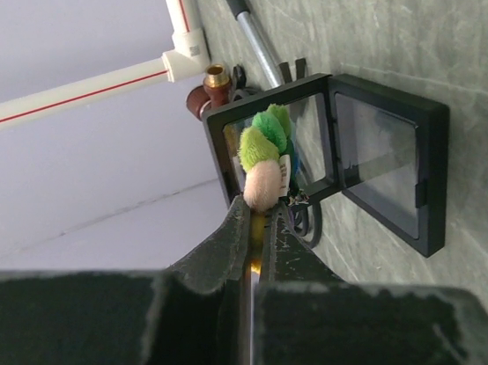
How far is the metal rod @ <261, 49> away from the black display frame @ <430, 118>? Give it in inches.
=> 6
